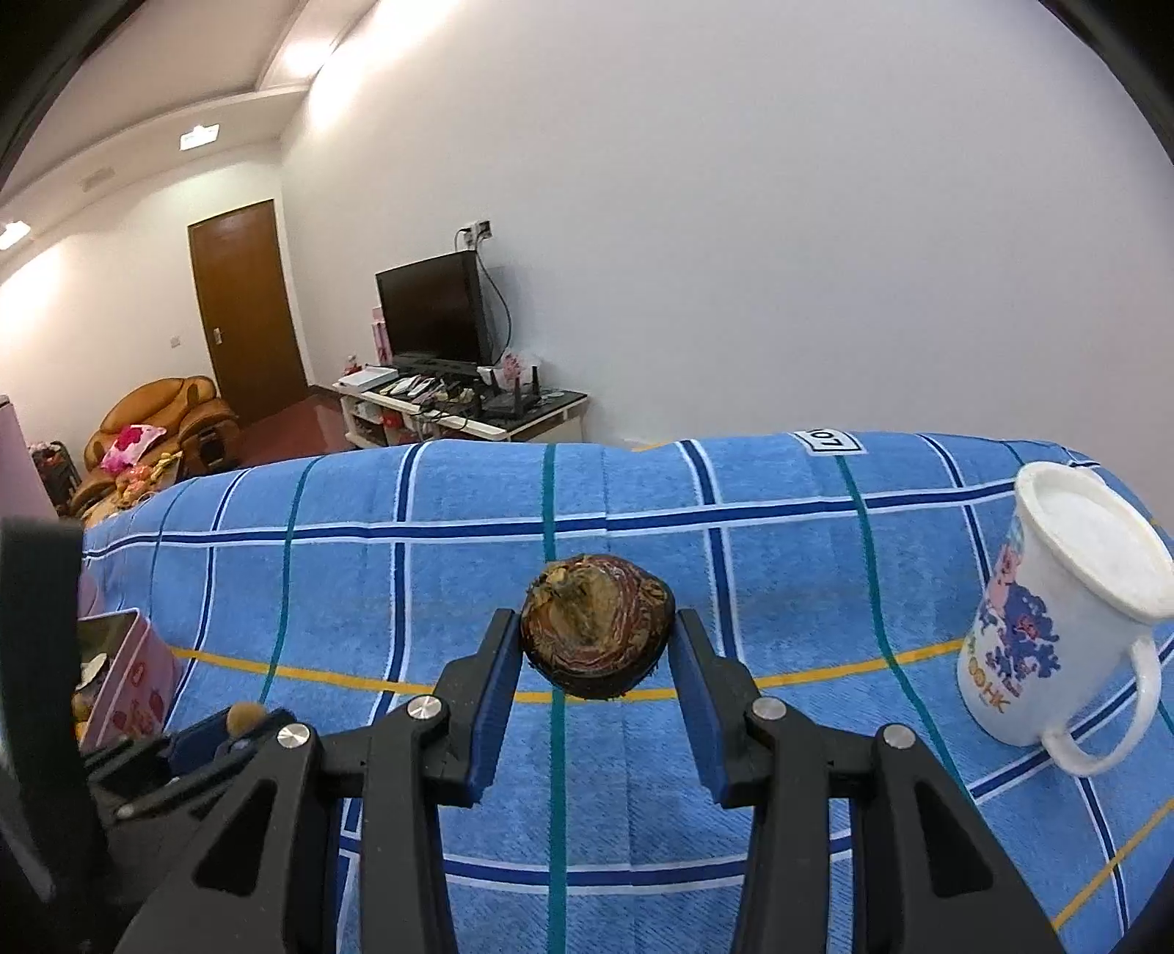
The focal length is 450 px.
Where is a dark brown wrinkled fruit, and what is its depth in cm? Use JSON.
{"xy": [596, 617], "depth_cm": 10.8}
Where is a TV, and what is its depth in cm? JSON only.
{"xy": [434, 310], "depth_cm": 164.7}
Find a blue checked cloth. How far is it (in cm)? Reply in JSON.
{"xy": [373, 564], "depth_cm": 21.6}
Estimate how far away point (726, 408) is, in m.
1.21
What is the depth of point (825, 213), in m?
0.78
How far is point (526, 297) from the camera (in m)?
1.49
